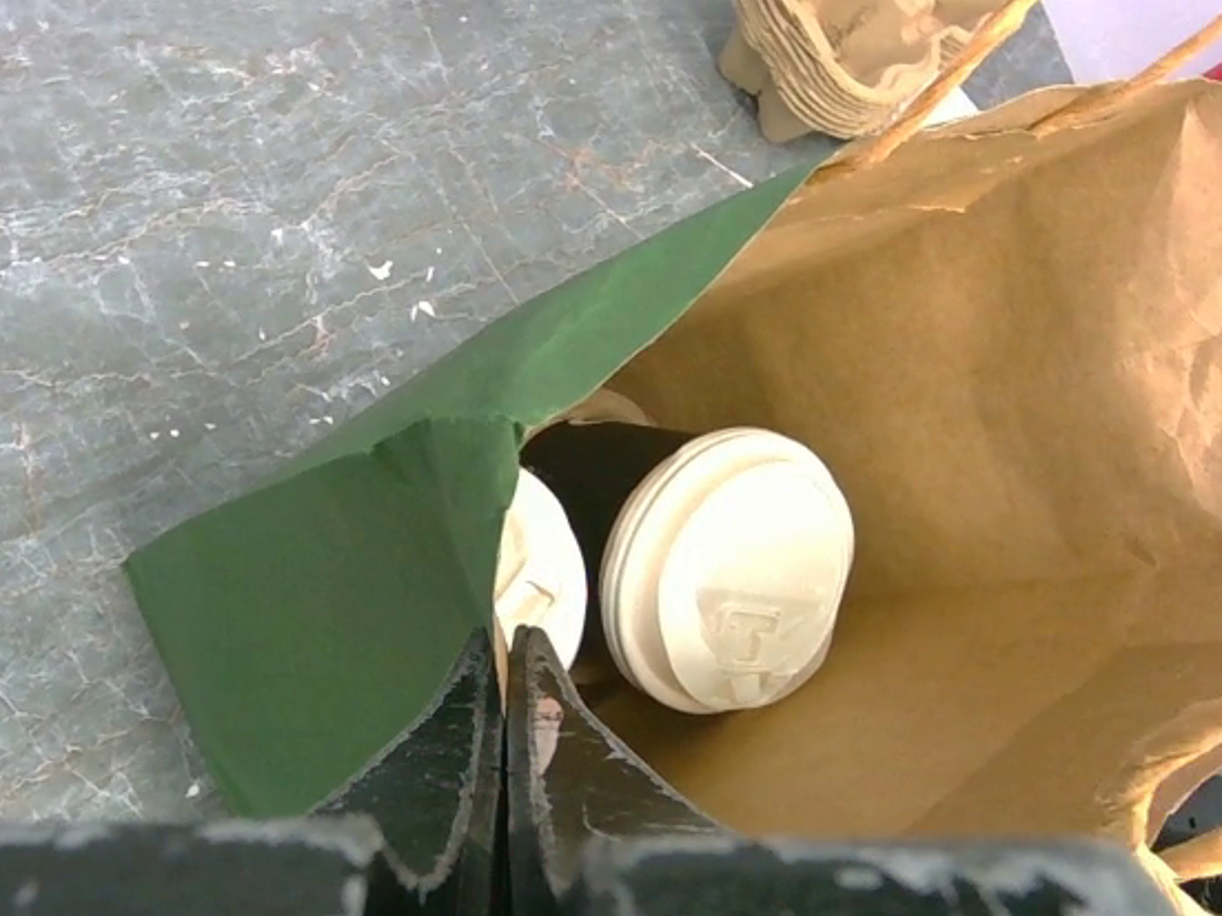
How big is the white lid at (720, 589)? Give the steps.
Physical size: about 8.2 cm
Endpoints: (690, 710), (760, 430)
Size in the image = sqrt((760 - 690)^2 + (710 - 430)^2) = 289 px
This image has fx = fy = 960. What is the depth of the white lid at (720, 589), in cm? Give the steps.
Depth = focal length * physical size / size in the image = 960 * 8.2 / 289 = 27.2 cm
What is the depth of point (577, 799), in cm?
8.3
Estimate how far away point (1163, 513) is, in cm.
24.2
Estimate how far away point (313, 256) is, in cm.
40.8
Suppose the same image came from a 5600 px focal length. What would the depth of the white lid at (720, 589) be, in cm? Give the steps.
Depth = focal length * physical size / size in the image = 5600 * 8.2 / 289 = 158.9 cm
